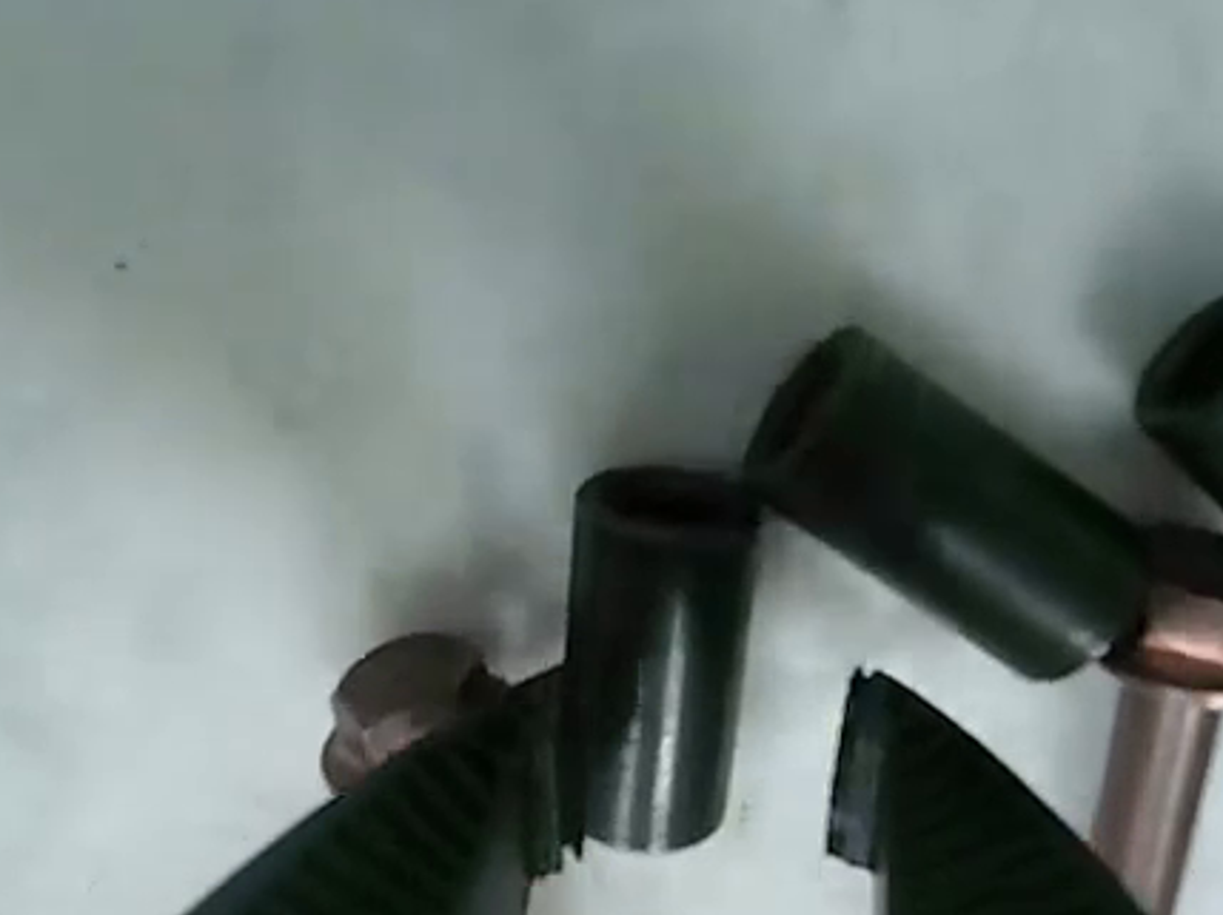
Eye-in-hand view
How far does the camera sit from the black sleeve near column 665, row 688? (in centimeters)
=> It's 13.1 cm away.
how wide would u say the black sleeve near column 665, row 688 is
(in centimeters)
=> 1.8 cm, roughly.
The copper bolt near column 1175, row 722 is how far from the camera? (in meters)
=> The depth is 0.139 m.
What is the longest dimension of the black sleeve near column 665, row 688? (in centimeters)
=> I make the black sleeve near column 665, row 688 about 4.0 cm.
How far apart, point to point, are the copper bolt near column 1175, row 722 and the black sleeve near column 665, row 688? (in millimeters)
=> 56 mm
